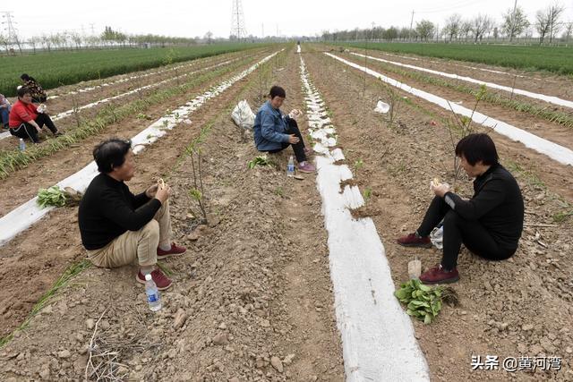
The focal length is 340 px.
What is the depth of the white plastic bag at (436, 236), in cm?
356.6
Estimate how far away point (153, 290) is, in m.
2.88
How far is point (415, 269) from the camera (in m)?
3.19
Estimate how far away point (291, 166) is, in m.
5.59
